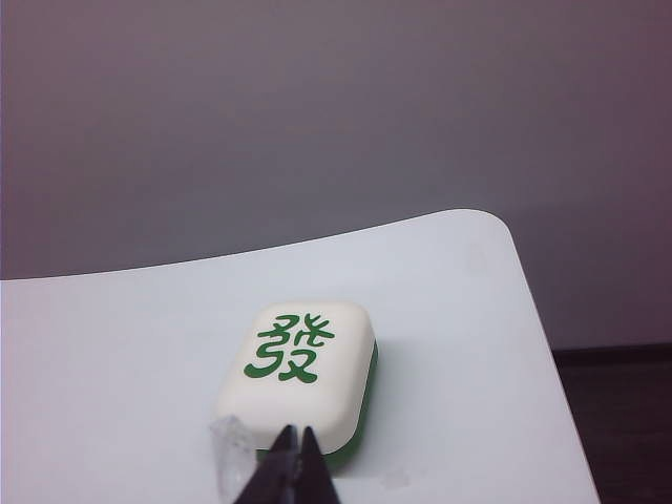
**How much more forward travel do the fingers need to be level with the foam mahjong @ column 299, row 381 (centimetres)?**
13.3 cm

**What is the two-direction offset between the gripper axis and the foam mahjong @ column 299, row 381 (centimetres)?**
left by 1.8 cm and down by 12.7 cm

